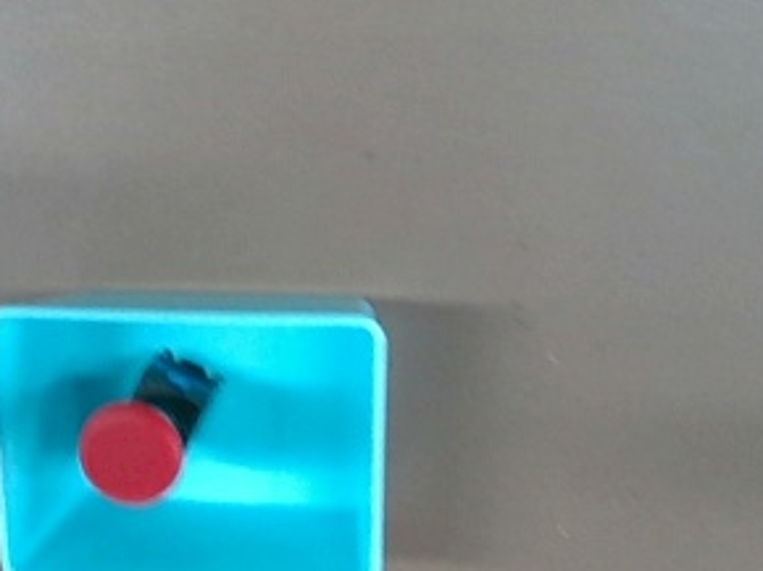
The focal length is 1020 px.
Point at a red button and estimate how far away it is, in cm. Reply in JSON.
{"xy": [132, 443], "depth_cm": 36.0}
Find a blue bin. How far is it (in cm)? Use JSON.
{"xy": [272, 514], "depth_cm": 43.0}
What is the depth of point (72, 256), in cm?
43.2
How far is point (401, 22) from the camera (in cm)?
38.9
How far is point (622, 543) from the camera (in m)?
0.42
